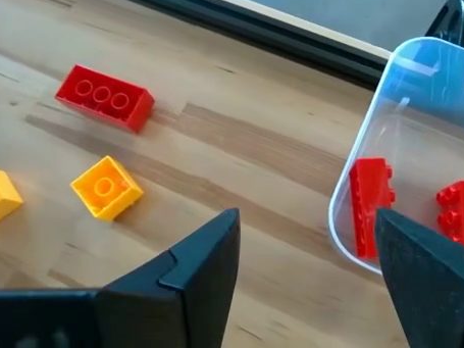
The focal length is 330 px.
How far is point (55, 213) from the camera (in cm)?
24.4
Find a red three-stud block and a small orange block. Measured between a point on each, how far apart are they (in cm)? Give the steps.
Red three-stud block: at (371, 193), depth ≈ 21.5 cm
Small orange block: at (106, 189), depth ≈ 23.3 cm
Gap in the image plane ≈ 18.2 cm
Depth gap = 23.3 - 21.5 = 1.8 cm
Straight-line distance = √(gap in the image plane² + depth gap²) = √(18.2² + 1.8²) = 18.3 cm
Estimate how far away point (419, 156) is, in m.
0.258
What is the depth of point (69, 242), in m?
0.238
